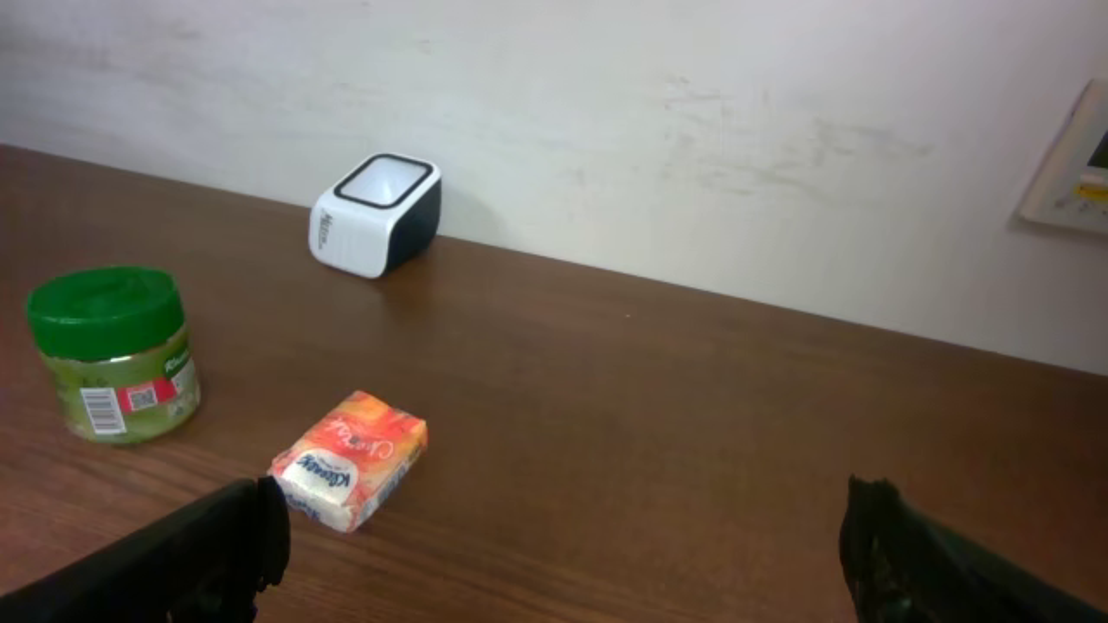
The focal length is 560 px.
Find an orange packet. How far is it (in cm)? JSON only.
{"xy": [340, 469], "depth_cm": 29.2}
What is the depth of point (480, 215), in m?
0.643
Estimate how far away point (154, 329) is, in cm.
30.1
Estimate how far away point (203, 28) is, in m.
0.608
